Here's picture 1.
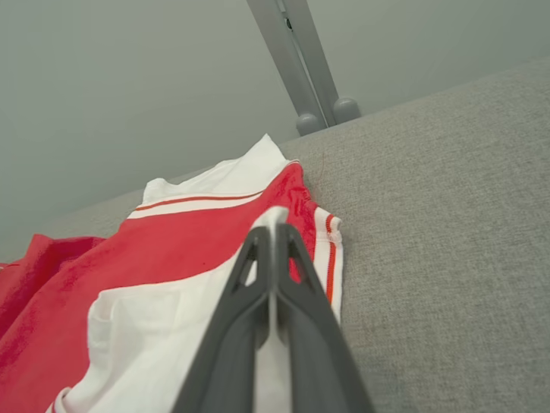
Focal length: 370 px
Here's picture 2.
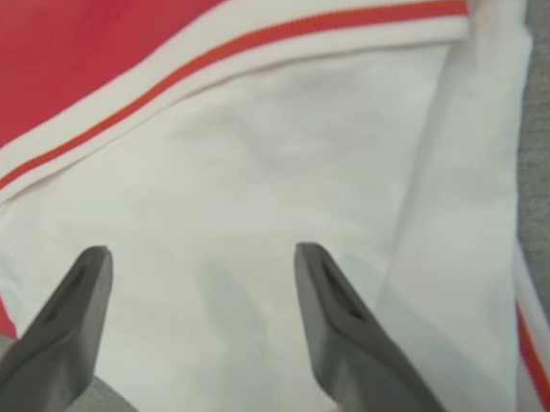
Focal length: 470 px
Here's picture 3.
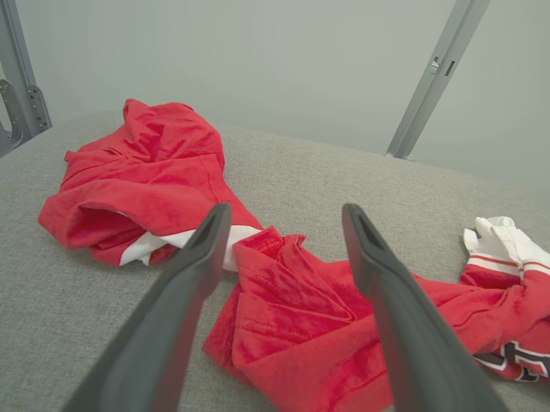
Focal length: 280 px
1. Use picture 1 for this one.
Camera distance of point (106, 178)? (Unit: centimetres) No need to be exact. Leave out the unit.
76
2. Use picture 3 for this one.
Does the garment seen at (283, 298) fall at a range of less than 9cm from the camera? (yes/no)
No.
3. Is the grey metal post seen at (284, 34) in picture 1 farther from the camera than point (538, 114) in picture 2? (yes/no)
Yes.
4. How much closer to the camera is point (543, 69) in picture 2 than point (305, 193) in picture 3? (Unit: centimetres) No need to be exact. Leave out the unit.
20
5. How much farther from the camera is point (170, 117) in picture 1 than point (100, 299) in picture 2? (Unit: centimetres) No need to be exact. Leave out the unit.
57
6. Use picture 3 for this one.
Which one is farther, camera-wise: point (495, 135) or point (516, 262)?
point (495, 135)
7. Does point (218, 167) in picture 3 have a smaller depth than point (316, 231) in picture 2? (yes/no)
No.
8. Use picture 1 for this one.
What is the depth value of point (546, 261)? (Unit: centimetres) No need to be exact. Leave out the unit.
17
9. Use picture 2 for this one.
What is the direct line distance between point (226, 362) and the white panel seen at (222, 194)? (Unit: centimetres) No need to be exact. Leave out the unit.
5
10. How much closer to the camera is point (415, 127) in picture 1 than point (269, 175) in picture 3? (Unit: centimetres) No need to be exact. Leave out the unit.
6
